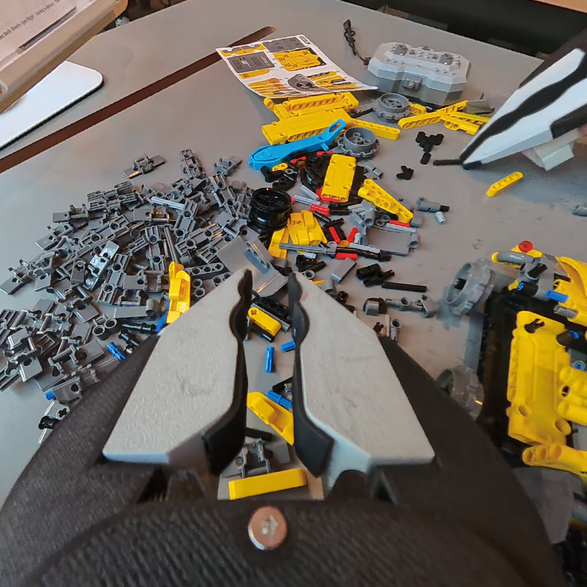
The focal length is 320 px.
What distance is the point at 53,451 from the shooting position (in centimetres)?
6.0

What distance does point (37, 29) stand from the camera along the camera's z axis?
0.255 m

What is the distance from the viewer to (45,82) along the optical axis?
0.353 meters

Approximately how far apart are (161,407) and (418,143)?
1.173ft

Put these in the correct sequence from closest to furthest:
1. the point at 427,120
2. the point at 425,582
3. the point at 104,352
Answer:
the point at 425,582, the point at 104,352, the point at 427,120

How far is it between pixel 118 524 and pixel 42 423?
16.4 centimetres

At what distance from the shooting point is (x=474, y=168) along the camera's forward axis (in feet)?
1.058

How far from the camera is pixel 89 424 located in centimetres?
6.5

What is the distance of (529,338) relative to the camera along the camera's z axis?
18.1 centimetres

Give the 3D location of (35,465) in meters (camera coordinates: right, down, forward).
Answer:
(-0.050, 0.033, 0.057)

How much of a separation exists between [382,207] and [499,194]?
11.9cm

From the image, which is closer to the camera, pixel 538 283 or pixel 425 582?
pixel 425 582

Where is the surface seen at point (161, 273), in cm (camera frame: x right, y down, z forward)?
(-9.4, -1.4, 22.0)

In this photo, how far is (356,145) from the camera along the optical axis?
30.7cm

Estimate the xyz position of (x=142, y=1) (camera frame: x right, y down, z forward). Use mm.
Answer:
(-942, -1798, 1980)

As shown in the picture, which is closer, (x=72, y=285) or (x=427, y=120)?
(x=72, y=285)

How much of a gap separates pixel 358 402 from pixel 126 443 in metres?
0.051

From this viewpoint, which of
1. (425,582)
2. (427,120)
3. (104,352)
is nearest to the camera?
(425,582)

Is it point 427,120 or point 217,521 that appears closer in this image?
point 217,521

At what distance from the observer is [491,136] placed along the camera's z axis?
0.982 ft

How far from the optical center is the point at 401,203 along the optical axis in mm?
280

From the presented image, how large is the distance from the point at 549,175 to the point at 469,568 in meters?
0.381

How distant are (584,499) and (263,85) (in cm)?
42.9
